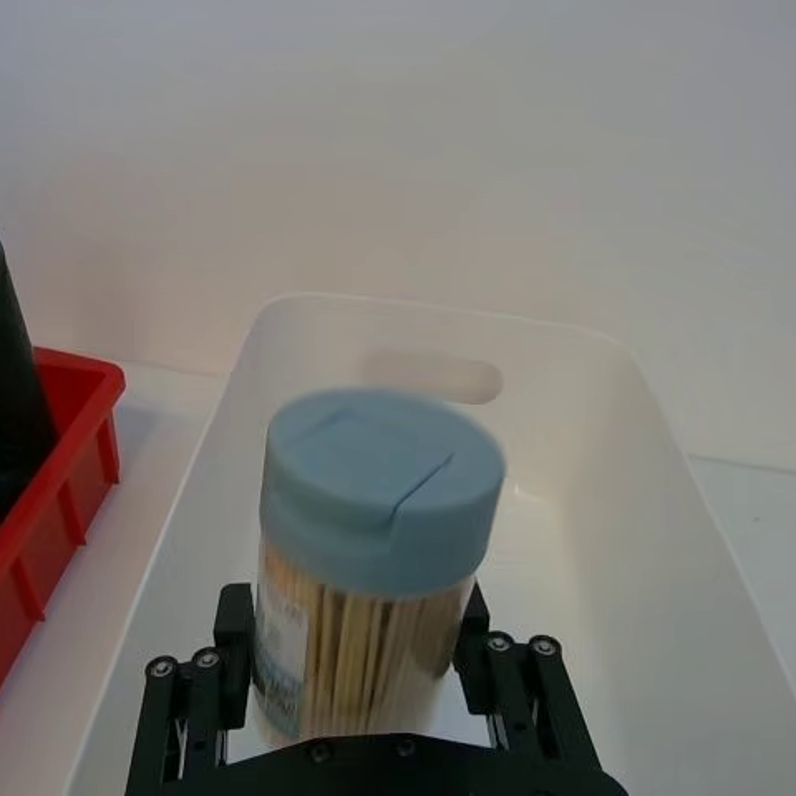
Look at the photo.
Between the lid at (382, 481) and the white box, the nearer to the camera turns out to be the lid.
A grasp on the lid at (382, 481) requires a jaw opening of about 41 millimeters.
